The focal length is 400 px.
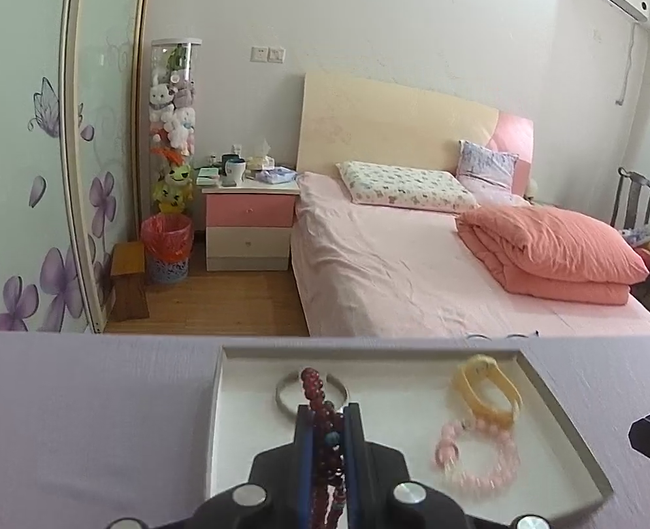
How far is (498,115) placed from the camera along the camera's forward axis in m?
2.202

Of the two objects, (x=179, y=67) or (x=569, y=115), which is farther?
(x=569, y=115)

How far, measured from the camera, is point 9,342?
0.354 m

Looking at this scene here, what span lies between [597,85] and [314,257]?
2.543 m

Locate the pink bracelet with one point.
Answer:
(481, 458)

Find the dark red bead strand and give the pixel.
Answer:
[327,481]

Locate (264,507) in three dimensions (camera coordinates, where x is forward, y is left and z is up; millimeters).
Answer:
(64, 12, -45)

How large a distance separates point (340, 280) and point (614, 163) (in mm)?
2773

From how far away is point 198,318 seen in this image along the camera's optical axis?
65.00 inches

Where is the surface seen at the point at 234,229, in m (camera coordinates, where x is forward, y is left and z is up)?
(1.945, 0.442, 0.176)

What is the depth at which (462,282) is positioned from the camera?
129.8 centimetres

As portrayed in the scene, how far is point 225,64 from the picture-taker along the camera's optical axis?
188.7cm

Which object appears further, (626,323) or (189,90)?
(189,90)

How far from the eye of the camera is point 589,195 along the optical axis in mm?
2631

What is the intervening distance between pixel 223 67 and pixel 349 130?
2.507ft

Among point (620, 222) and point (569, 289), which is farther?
point (620, 222)

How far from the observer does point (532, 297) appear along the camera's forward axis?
128.9cm

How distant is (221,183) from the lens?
6.136 ft

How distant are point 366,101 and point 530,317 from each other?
1443 mm
